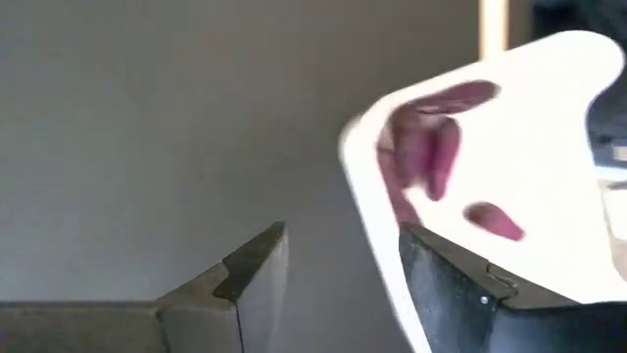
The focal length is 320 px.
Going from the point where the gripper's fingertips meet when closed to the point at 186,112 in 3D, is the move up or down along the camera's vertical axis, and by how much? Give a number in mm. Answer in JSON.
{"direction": "up", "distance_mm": 62}

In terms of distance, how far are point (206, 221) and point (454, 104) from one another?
0.194 m

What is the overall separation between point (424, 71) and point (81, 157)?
236mm

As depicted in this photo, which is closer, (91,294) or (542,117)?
(91,294)

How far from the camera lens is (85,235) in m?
0.205

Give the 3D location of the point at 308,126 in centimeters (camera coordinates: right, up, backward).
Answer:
(-0.6, 3.6, -21.9)

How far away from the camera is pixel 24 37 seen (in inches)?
7.23

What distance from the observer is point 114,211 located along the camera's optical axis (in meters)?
0.206

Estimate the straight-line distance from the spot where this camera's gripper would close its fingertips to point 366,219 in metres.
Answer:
0.130

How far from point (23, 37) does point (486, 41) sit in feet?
0.985

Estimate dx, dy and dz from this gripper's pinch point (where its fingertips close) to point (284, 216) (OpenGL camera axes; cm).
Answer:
(-3.3, -0.7, -11.6)

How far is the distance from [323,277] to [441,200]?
0.348 feet

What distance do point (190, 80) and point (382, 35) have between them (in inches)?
5.21

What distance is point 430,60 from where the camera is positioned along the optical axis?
22.6cm

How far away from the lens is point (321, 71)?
215 millimetres

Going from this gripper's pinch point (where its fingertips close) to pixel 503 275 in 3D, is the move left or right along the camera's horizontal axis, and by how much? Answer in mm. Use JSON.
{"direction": "right", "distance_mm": 30}

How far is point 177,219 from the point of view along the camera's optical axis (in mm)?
213

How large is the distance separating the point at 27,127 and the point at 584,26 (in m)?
0.394

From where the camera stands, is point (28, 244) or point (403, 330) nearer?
point (28, 244)

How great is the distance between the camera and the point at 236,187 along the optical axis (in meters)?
0.217

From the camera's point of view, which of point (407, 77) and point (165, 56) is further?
point (407, 77)

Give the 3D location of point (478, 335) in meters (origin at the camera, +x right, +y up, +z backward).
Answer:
(0.032, -0.031, -0.063)

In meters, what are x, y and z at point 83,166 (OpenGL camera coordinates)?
(-0.147, 0.008, -0.199)

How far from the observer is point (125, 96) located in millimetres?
197

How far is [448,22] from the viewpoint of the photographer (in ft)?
0.735
